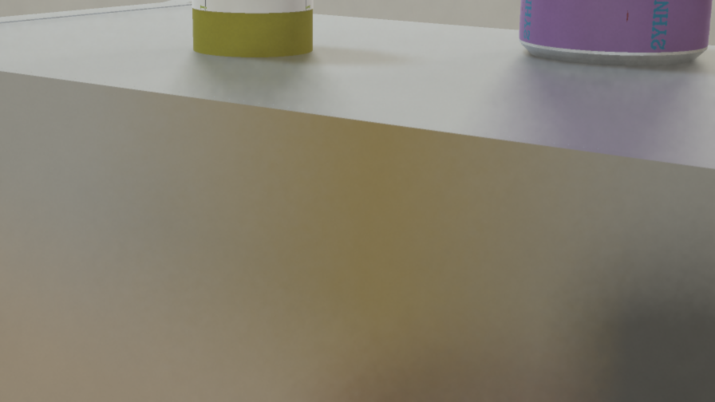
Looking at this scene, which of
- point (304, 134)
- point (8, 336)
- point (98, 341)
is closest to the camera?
point (304, 134)

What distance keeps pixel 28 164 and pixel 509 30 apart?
221mm

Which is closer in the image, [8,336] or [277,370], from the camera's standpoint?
[277,370]

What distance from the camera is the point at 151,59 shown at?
1.235 ft

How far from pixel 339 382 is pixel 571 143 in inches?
3.60

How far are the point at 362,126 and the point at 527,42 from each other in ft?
0.45

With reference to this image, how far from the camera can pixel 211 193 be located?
308 mm

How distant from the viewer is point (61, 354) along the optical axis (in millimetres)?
358

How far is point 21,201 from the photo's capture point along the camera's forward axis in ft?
1.16

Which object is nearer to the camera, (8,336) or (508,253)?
(508,253)

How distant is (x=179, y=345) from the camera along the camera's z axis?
0.33m

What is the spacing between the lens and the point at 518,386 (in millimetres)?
266

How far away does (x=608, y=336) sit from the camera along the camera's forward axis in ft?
0.82

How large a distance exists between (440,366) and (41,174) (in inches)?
5.65

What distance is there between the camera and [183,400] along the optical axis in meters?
0.33

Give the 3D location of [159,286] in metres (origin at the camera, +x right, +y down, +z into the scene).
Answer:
(-0.057, 0.025, 0.327)

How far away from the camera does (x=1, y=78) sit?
34.7 cm

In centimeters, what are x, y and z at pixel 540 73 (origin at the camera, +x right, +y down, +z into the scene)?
(5.8, -4.0, 35.7)

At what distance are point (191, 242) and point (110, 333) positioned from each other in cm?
4.8

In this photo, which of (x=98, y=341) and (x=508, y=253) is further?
(x=98, y=341)

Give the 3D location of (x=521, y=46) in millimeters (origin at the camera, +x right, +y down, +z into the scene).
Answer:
(62, -58, 426)

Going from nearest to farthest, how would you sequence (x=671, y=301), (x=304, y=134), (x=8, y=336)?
(x=671, y=301) → (x=304, y=134) → (x=8, y=336)
